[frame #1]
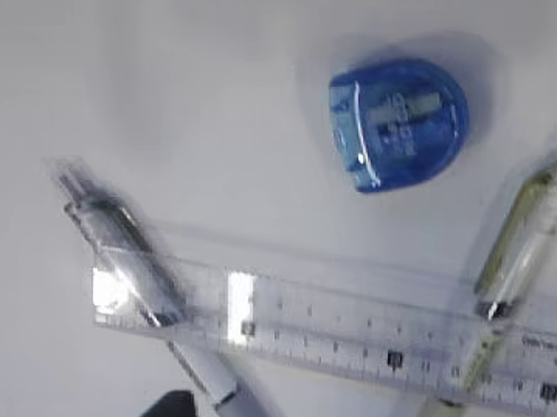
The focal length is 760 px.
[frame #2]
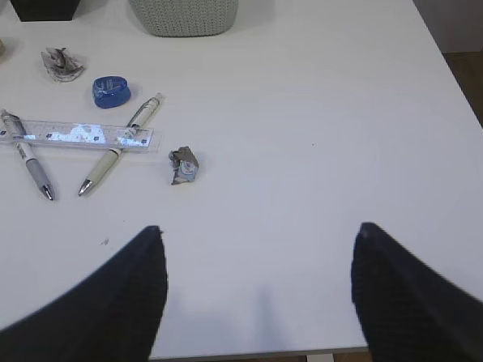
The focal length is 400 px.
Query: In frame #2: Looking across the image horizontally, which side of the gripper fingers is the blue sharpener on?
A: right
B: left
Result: B
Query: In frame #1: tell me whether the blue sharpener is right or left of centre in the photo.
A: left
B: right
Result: B
